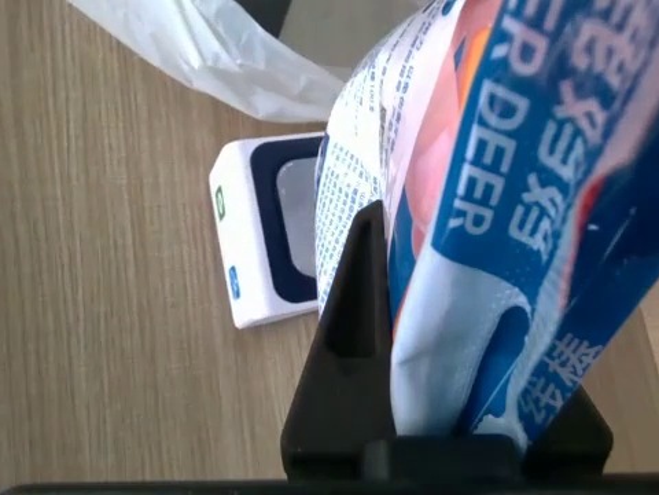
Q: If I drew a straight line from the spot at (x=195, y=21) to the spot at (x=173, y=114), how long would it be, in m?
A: 0.058 m.
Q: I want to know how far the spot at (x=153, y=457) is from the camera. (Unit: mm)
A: 221 mm.
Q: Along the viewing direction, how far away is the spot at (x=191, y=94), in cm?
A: 26.8 cm.
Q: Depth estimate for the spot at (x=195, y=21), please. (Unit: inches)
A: 8.8 in.
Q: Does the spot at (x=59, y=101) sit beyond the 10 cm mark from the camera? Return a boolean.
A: True
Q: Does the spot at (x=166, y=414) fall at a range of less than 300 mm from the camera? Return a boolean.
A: True
